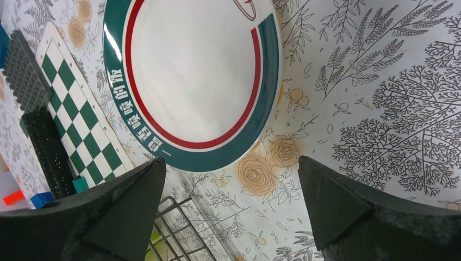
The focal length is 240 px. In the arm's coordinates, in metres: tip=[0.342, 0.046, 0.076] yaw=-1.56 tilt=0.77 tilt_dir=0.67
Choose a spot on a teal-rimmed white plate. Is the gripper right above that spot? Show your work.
Teal-rimmed white plate: pixel (192, 51)
Spot straight below the gripper: (274, 133)
Gap right in the image ≈ -0.086 m
Gap up in the image ≈ 0.071 m
Image right, in the arm's axes = (cos(yaw), sin(yaw)) = (cos(-1.56), sin(-1.56)) = (0.011, -1.000)
Image up, in the arm's axes = (-sin(yaw), cos(yaw)) = (1.000, 0.011)
Move = gap right × image right + gap up × image up = -0.086 × (0.011, -1.000) + 0.071 × (1.000, 0.011) = (0.070, 0.087) m
Target = tip + move = (0.342, 0.046) + (0.070, 0.087) = (0.412, 0.133) m
Length of the move = √(0.070² + 0.087²) = 0.112 m
Lined up (within 0.02 m)? 0.112 ≥ 0.02, so no
